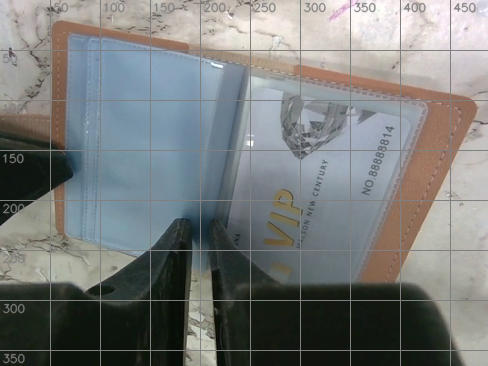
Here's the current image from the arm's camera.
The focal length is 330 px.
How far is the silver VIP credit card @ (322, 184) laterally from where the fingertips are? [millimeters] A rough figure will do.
Close to 49 mm to the right.
